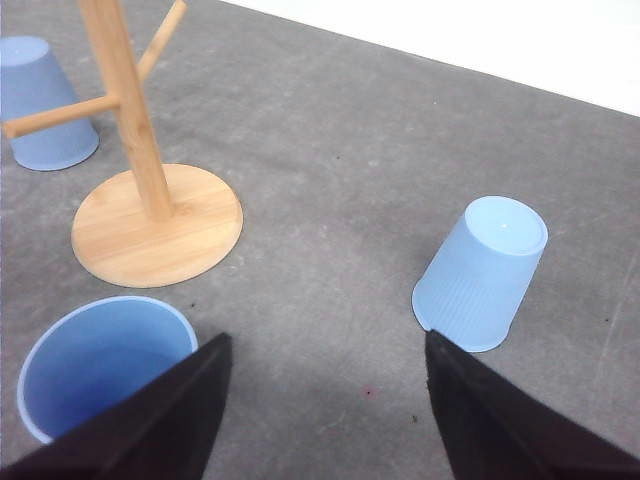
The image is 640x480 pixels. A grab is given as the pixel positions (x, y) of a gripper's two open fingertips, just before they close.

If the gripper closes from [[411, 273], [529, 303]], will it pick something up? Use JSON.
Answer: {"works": false, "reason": "slips"}

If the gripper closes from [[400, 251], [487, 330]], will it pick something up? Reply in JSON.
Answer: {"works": false, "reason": "misses"}

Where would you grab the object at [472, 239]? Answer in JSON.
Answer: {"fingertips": [[433, 233], [544, 287]]}

